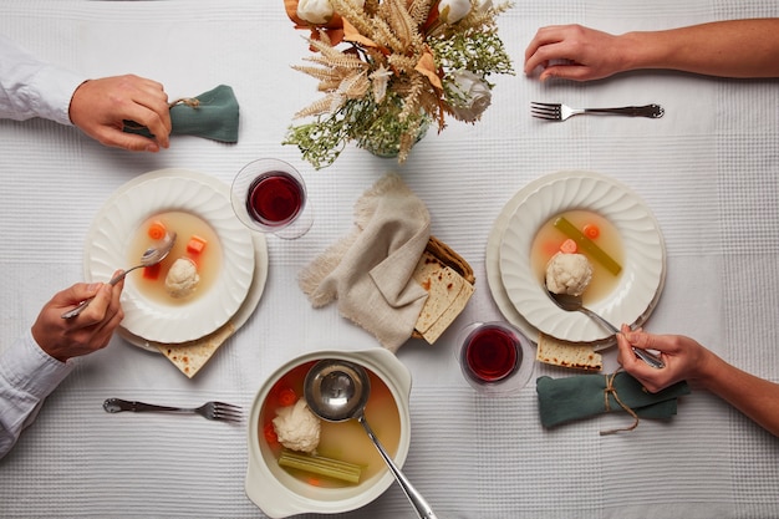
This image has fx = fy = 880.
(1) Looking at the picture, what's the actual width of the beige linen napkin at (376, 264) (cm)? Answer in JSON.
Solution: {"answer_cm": 14.7}
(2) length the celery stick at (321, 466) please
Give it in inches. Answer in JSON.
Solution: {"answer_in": 4.3}
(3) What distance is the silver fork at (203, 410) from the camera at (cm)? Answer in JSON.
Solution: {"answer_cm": 118.2}
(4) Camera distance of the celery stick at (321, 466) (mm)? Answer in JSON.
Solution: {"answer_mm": 1154}
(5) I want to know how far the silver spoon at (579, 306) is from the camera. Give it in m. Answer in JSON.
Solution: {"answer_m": 1.181}
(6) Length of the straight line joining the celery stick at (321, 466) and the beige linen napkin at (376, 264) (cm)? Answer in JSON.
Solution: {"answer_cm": 27.7}
